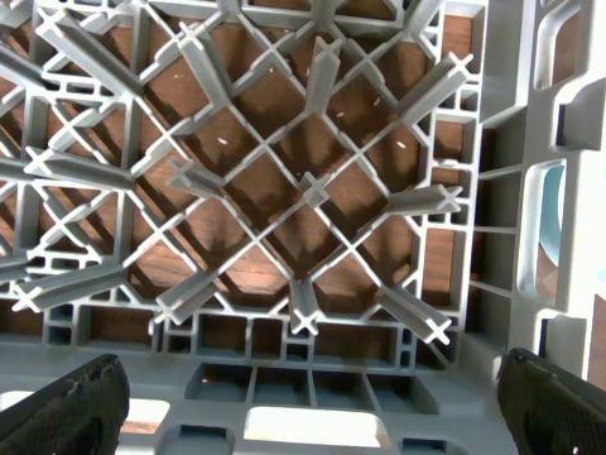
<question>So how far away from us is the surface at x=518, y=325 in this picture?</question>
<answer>Around 193 mm.</answer>
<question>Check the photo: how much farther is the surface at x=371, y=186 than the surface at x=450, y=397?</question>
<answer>Around 45 mm.</answer>
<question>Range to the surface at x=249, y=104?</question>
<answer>Around 250 mm.</answer>
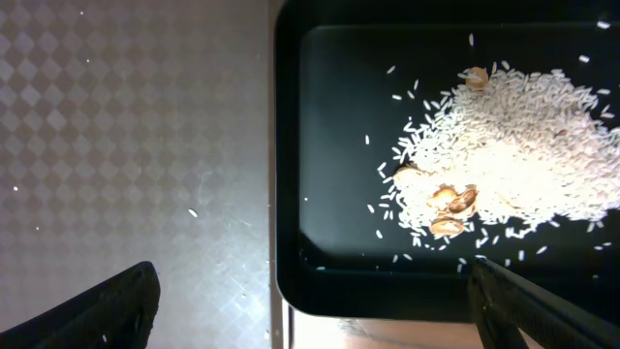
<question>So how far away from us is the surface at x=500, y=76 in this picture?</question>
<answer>Around 197 mm.</answer>
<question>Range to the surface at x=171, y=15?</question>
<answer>Around 207 mm.</answer>
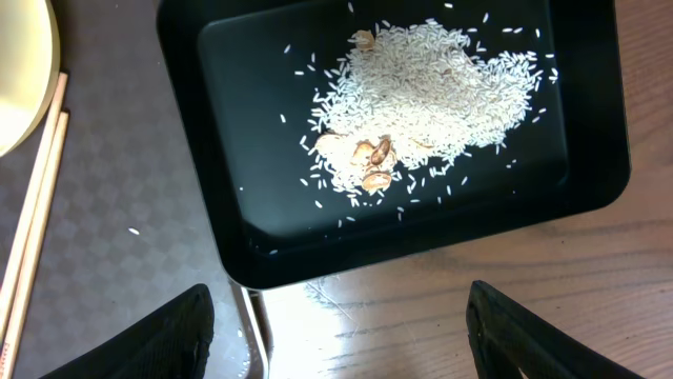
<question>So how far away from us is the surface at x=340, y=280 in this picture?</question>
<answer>Around 260 mm.</answer>
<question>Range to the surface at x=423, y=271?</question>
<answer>Around 265 mm.</answer>
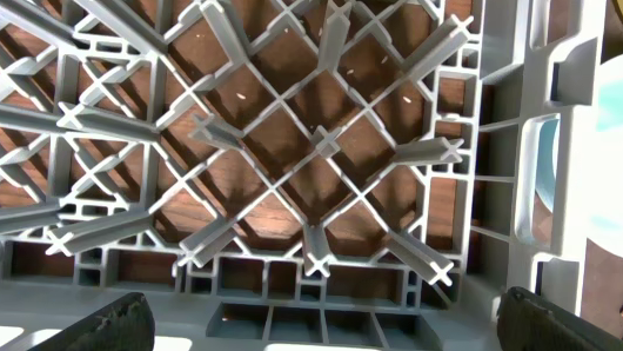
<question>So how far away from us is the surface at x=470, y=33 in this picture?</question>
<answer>Around 246 mm.</answer>
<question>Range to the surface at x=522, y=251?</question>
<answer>Around 187 mm.</answer>
